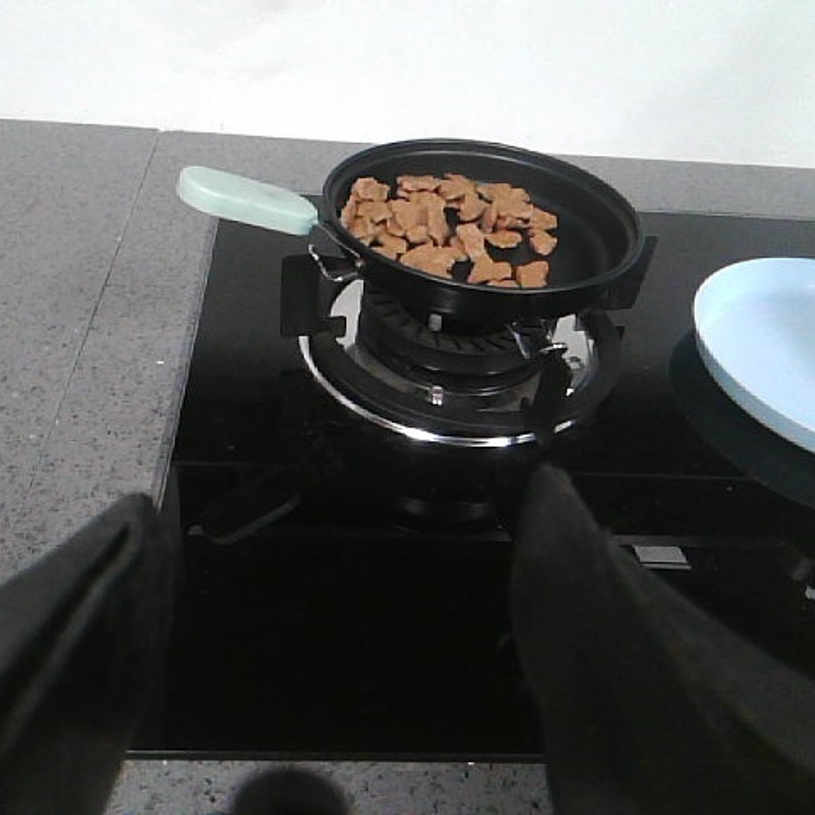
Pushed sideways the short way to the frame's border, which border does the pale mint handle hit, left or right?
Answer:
left
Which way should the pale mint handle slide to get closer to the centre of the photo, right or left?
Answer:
right
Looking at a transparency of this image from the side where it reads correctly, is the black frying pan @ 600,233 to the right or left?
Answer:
right
